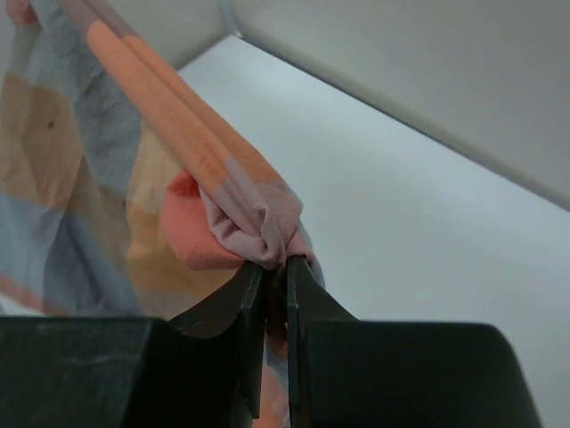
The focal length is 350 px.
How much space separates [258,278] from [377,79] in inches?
23.58

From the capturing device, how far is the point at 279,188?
0.131 meters

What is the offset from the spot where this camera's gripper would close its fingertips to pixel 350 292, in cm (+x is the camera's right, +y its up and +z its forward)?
(8.7, -9.5, 34.5)

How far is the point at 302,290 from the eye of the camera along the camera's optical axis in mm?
97

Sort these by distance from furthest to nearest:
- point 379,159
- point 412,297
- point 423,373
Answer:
point 379,159 → point 412,297 → point 423,373

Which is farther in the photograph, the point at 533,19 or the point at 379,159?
the point at 379,159

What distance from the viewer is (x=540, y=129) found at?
460mm

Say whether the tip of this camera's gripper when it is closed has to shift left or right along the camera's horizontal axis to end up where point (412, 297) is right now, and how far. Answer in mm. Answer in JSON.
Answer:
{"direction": "right", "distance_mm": 172}

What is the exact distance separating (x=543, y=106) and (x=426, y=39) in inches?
7.01

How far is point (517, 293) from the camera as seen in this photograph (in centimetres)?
47.0

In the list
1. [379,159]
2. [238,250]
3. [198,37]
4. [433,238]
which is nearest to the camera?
[238,250]

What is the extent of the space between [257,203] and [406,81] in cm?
54.1

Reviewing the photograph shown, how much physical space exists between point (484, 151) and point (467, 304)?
0.813 ft

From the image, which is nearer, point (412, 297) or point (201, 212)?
point (201, 212)

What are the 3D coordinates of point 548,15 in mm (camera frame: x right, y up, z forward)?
(269, 206, 365)

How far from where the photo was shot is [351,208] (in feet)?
1.849

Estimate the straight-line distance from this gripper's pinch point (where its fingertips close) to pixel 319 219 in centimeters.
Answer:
41.1

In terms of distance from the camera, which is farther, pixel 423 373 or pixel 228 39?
pixel 228 39

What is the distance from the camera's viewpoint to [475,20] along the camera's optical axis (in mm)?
423

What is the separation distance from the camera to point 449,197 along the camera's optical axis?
21.85 inches

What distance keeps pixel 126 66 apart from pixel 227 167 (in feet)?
0.192

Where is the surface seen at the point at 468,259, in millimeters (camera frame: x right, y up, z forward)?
(254, -69, 501)

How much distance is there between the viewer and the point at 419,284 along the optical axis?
1.607 feet

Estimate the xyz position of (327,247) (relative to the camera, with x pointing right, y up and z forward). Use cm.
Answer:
(5.2, -5.5, 53.2)

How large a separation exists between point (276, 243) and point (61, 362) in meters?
0.085

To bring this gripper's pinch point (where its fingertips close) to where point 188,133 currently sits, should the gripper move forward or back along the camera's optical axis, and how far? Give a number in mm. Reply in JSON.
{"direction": "back", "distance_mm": 24}

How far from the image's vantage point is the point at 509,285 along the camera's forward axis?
0.477 metres
